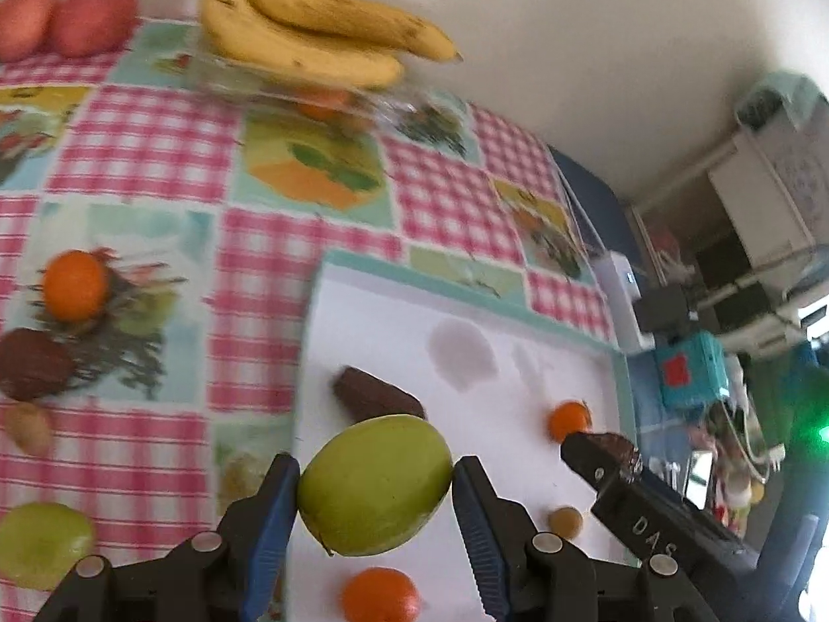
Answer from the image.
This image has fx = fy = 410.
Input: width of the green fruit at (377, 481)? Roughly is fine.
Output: It measures about 2 inches.
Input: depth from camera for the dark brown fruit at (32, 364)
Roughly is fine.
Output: It's about 5 inches away.
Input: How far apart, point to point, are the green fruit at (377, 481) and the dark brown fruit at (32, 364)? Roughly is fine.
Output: roughly 6 inches
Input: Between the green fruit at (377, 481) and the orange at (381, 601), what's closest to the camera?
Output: Going with the green fruit.
